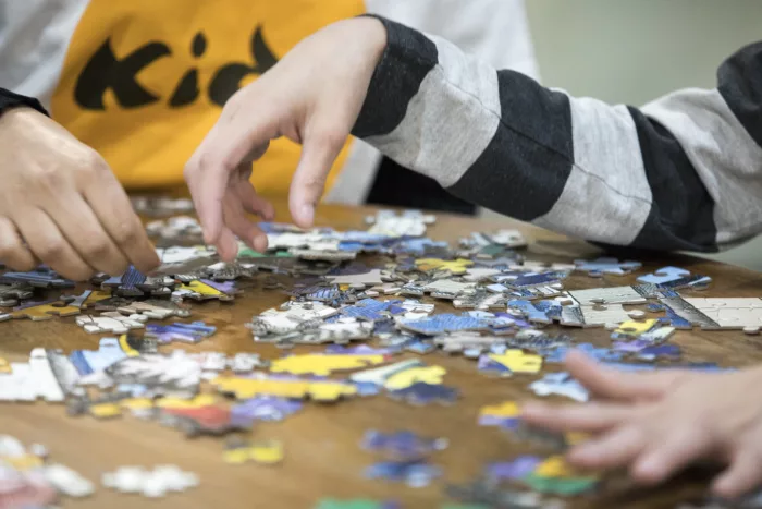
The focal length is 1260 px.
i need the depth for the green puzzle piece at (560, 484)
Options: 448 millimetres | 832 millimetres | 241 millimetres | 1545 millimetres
448 millimetres

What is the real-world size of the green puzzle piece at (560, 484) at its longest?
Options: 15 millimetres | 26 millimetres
26 millimetres

